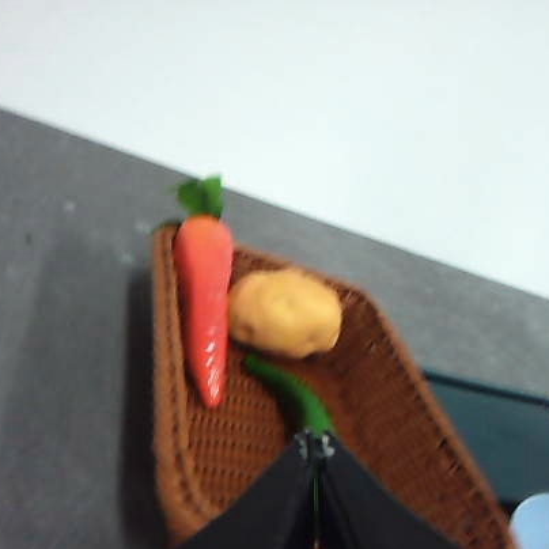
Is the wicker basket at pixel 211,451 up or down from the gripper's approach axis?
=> down
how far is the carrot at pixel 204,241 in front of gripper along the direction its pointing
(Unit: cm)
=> 30.4
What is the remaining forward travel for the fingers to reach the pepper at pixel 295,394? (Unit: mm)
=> 246
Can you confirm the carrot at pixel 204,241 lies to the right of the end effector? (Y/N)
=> N.
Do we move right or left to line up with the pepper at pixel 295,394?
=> left
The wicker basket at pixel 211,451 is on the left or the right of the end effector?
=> left
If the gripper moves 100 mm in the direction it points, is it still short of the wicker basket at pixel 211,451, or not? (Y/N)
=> Y.
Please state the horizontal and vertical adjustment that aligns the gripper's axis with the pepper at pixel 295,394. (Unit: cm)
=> 1.3 left, then 11.0 down
